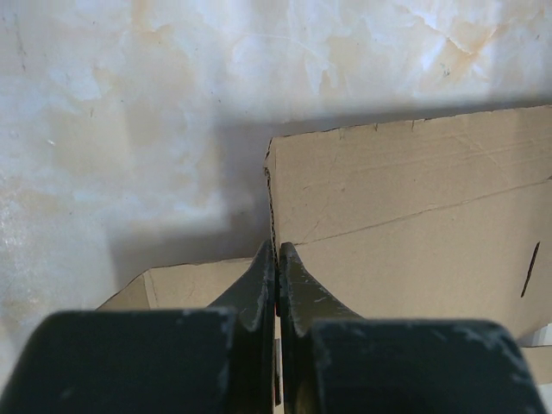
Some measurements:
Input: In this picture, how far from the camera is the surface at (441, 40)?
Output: approx. 8.4 inches
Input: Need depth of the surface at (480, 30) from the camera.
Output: approx. 8.8 inches
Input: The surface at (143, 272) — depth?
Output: approx. 7.2 inches
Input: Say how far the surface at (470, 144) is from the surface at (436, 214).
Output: approx. 2.1 inches
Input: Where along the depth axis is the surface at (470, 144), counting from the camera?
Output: approx. 9.2 inches
